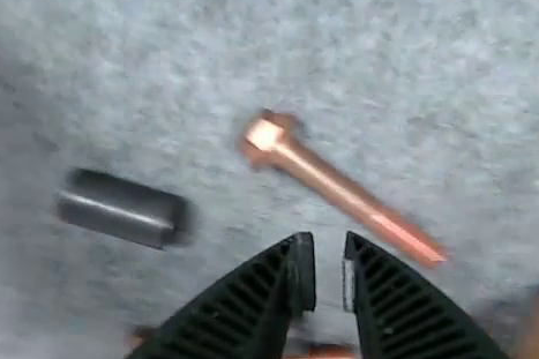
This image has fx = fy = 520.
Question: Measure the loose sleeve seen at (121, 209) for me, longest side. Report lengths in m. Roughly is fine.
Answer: ~0.04 m

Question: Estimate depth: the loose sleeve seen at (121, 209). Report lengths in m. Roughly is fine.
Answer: ~0.16 m

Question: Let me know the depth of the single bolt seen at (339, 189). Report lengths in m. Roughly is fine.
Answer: ~0.15 m

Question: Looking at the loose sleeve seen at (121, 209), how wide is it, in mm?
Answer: ~17 mm

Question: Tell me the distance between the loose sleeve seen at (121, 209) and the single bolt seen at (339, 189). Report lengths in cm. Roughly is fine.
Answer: ~7 cm

